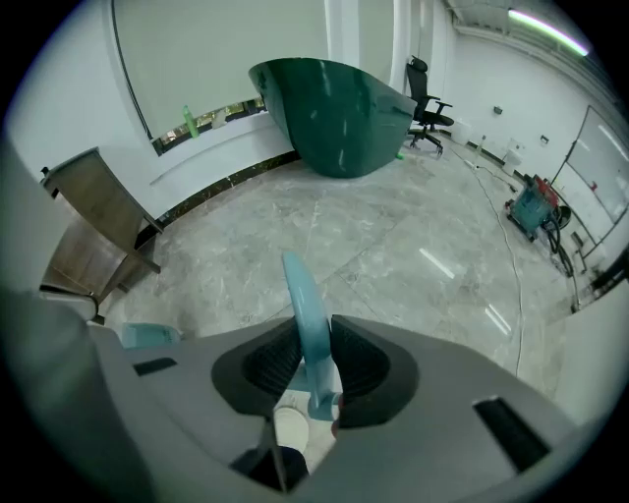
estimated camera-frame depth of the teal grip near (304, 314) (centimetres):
9.9
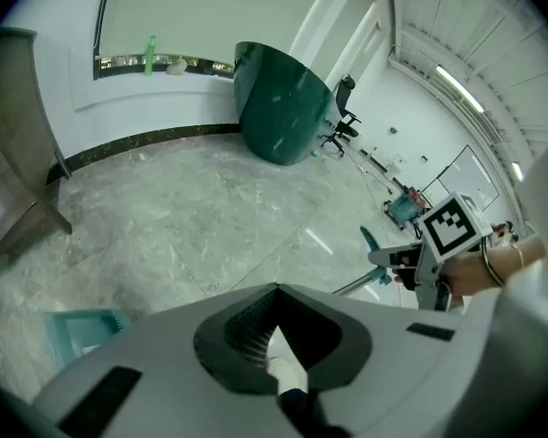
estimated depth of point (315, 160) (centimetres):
153.0
